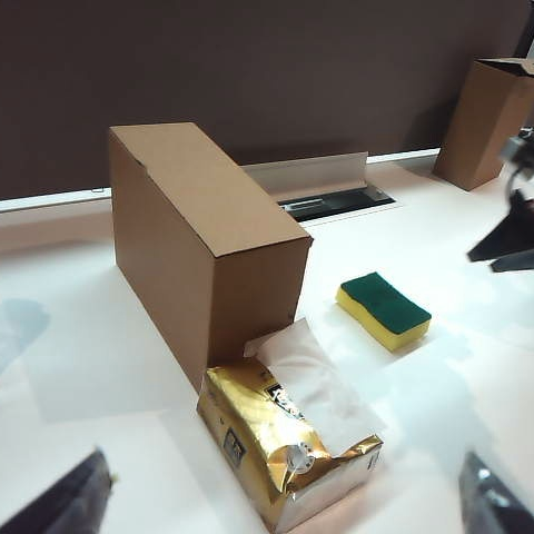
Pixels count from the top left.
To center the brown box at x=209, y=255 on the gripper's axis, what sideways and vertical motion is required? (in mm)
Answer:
86 millimeters left, 97 millimeters down
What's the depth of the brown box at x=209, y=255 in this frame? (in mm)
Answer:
approximately 382 millimeters
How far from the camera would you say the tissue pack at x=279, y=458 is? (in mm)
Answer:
approximately 381 millimeters
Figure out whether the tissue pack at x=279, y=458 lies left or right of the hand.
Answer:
left
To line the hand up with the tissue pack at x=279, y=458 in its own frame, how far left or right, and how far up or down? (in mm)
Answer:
32 millimeters left, 231 millimeters down
